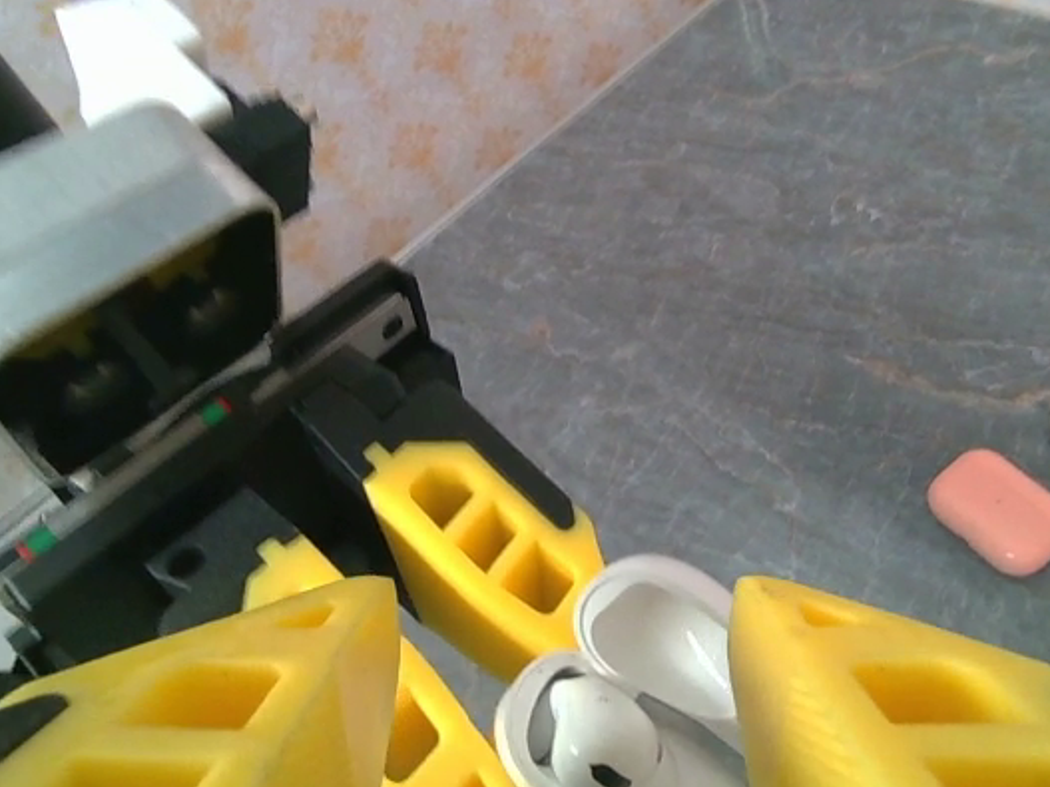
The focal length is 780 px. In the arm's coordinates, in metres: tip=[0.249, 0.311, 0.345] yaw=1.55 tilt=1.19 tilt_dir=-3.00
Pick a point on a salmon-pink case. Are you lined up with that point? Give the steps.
Salmon-pink case: at (997, 511)
Where the gripper would land, going straight down: (643, 682)
Offset right in the picture ≈ 0.101 m
Offset up in the picture ≈ 0.136 m
Picture right, in the arm's axes = (cos(yaw), sin(yaw)) = (cos(1.55), sin(1.55)) = (0.021, 1.000)
Picture up, in the arm's axes = (-sin(yaw), cos(yaw)) = (-1.000, 0.021)
Move = offset right * picture right + offset up * picture up = 0.101 * (0.021, 1.000) + 0.136 * (-1.000, 0.021) = (-0.134, 0.104) m
Goal = tip + move = (0.249, 0.311) + (-0.134, 0.104) = (0.115, 0.415) m
Length of the move = sqrt((-0.134)^2 + 0.104^2) = 0.170 m
Lined up (within 0.02 m)? 0.170 >= 0.02, so no
